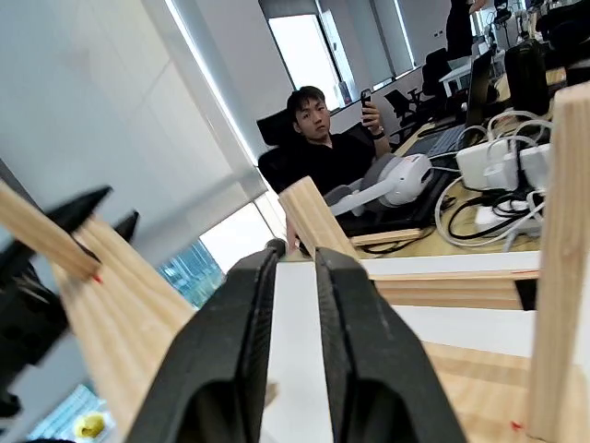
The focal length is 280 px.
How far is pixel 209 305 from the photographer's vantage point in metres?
0.065

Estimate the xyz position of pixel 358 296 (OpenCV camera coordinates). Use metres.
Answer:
(0.015, 0.014, 0.066)

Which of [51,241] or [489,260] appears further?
[489,260]

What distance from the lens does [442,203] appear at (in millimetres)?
597

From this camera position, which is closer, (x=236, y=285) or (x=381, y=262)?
(x=236, y=285)

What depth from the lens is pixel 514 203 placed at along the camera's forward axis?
426 mm

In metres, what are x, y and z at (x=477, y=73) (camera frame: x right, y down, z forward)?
(0.538, -0.483, 0.820)

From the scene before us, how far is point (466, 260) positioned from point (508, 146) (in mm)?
222

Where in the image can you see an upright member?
[561, 258]

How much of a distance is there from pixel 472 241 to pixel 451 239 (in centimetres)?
3.3

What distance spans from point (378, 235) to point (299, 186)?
392mm

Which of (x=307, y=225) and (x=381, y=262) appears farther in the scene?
(x=381, y=262)

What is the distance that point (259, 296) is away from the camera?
6.8cm

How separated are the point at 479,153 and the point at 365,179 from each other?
21.7cm

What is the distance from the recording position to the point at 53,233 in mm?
145

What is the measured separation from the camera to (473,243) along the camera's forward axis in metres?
0.447

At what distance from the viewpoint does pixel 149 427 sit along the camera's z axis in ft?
0.156

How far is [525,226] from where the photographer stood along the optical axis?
399 millimetres
